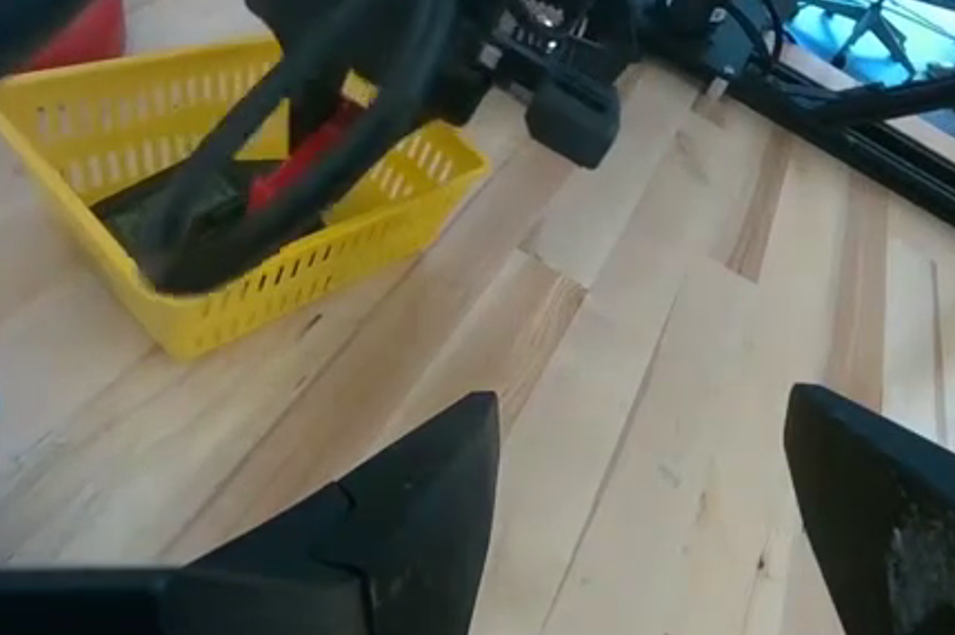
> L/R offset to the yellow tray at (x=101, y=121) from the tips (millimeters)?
Left 199 millimeters.
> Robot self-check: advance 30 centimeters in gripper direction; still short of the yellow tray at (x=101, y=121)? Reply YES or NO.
NO.
